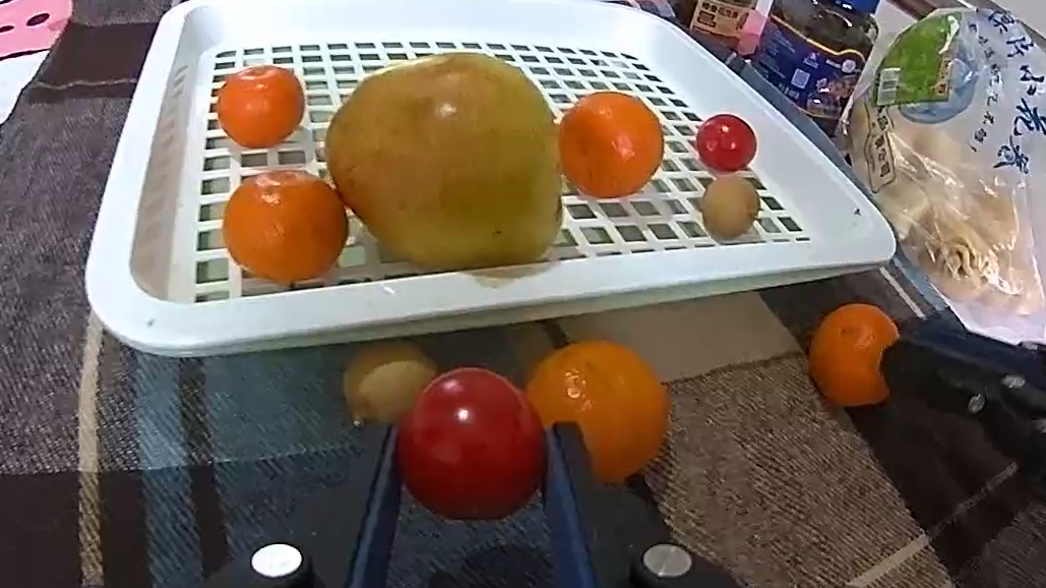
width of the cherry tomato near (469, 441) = 1.1 inches
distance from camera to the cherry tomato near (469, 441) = 4.2 inches
